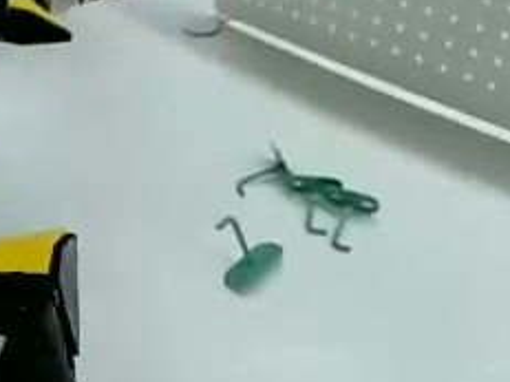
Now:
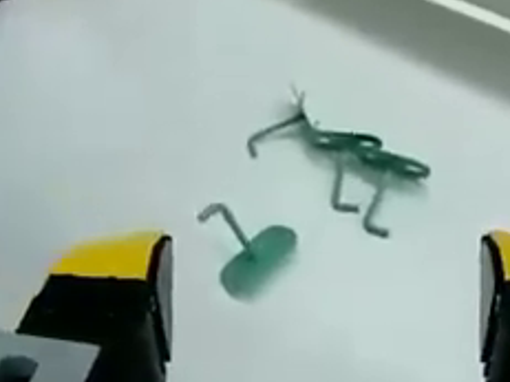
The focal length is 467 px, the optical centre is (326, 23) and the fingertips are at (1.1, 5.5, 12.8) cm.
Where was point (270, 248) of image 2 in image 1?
[263, 257]
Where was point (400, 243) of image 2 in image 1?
[360, 258]
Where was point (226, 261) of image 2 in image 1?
[230, 264]
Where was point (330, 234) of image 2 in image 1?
[306, 249]
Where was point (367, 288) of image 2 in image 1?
[337, 290]
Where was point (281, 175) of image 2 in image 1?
[264, 208]
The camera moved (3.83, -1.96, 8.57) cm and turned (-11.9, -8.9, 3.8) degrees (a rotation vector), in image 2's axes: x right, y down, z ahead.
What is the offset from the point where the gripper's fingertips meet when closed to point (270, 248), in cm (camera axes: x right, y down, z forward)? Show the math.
In image 1: (263, 257)
Lens distortion: too large to triangulate
Estimated depth ≈ 21.0 cm
Right of the camera ≈ -2.8 cm
Down from the camera ≈ 11.1 cm
Offset = (right, down, depth) - fingertips = (-2.8, 11.1, 21.0) - (1.1, 5.5, 12.8) = (-3.9, 5.6, 8.2) cm
Would the fingertips close on that exact spot? no
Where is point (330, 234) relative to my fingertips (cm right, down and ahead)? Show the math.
In image 1: (306, 249)
Lens distortion: too large to triangulate
Estimated depth ≈ 22.2 cm
Right of the camera ≈ 0.2 cm
Down from the camera ≈ 10.8 cm
Offset = (right, down, depth) - fingertips = (0.2, 10.8, 22.2) - (1.1, 5.5, 12.8) = (-0.9, 5.3, 9.4) cm
Would the fingertips close on that exact spot? no
